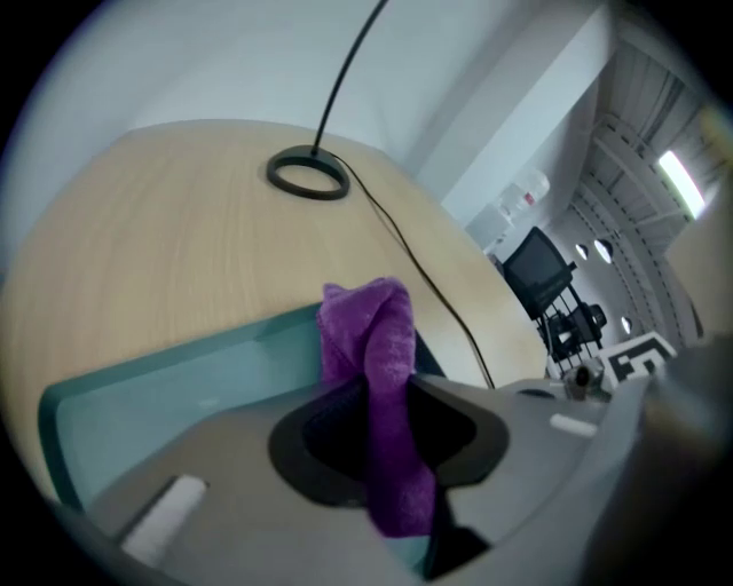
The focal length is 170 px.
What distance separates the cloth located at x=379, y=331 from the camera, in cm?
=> 11.0 centimeters
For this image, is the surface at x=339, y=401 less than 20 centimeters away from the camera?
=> yes
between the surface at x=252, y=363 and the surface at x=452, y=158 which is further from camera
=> the surface at x=452, y=158
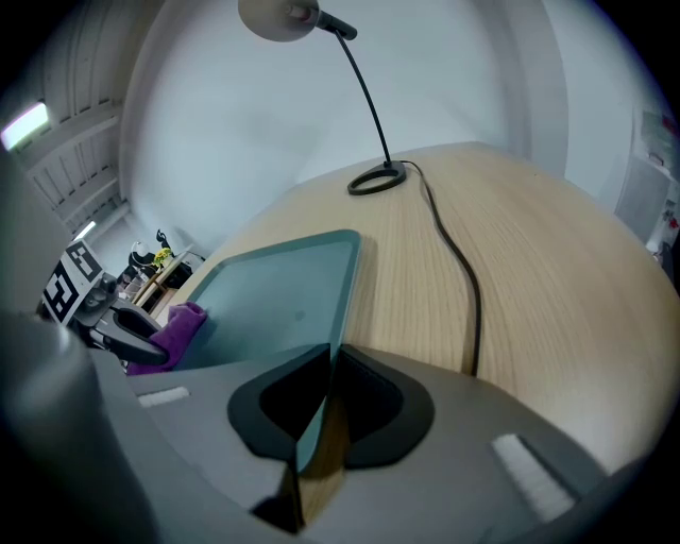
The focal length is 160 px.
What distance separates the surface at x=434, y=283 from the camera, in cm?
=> 11.5 centimeters
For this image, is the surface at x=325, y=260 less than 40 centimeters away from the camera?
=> yes
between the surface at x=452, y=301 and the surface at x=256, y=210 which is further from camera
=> the surface at x=256, y=210
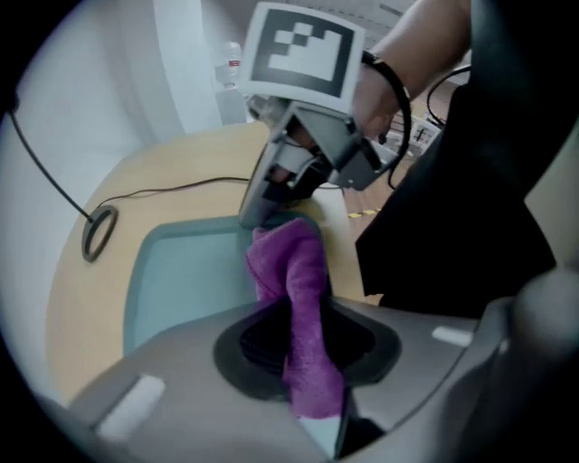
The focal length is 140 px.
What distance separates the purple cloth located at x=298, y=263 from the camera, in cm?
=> 11.3 centimeters
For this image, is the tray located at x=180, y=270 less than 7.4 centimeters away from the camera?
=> no
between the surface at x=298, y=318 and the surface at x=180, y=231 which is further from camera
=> the surface at x=180, y=231
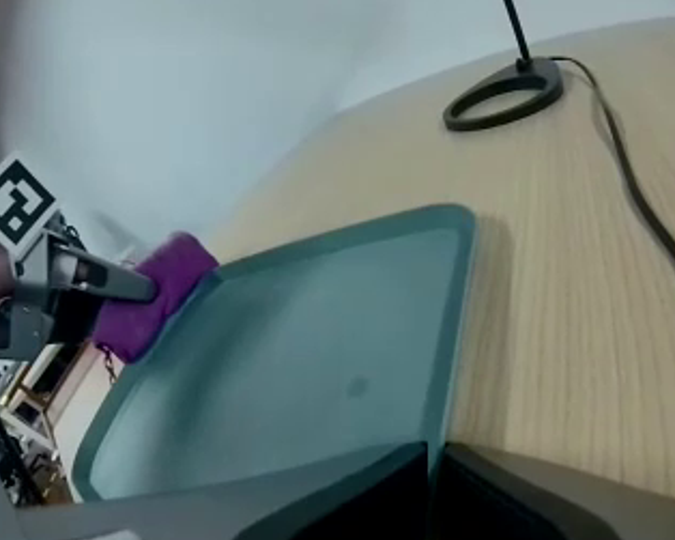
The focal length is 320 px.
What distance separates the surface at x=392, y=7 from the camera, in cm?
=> 67.2 centimeters
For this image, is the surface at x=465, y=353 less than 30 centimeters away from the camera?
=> yes
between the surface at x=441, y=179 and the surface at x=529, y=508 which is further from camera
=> the surface at x=441, y=179
